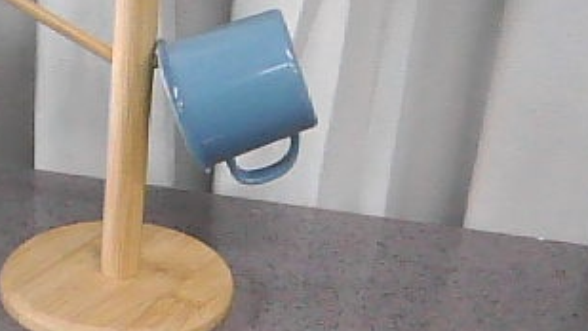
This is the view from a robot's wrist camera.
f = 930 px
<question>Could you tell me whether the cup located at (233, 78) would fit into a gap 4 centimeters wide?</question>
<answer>no</answer>
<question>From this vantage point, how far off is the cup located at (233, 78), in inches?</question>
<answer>18.3 inches</answer>
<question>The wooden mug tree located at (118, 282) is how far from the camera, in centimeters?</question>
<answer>52.6 centimeters</answer>
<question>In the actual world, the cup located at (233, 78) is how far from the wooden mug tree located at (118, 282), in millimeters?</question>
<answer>140 millimeters</answer>
